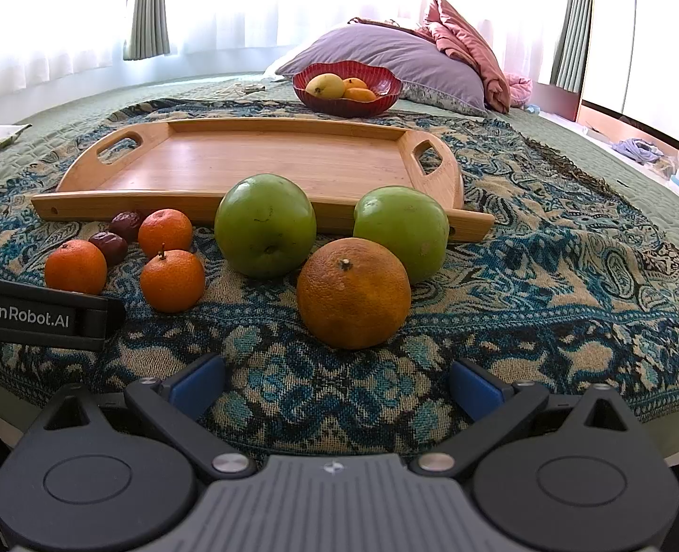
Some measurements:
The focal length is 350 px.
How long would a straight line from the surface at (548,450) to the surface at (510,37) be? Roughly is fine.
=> 194 cm
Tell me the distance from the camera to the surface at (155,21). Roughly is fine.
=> 123 cm
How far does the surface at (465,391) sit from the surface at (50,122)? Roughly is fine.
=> 118 cm
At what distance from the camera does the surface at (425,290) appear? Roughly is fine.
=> 19 cm
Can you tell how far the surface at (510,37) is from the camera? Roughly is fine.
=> 131 cm
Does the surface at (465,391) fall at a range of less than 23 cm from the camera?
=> yep
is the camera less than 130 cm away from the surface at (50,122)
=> yep
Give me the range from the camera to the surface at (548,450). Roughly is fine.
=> 5 cm
